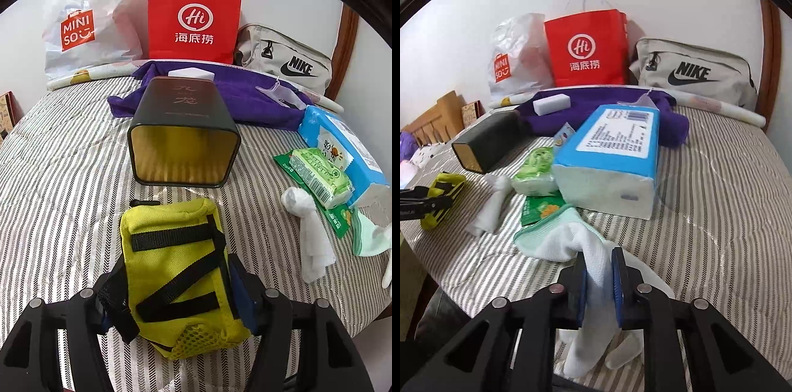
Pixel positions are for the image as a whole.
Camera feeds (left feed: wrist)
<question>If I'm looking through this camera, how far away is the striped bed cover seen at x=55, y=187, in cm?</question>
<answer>The camera is 14.4 cm from the striped bed cover seen at x=55, y=187.</answer>
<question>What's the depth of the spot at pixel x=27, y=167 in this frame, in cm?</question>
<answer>Approximately 15.6 cm.</answer>
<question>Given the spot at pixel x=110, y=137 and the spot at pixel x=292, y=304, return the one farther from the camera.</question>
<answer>The spot at pixel x=110, y=137 is further.</answer>
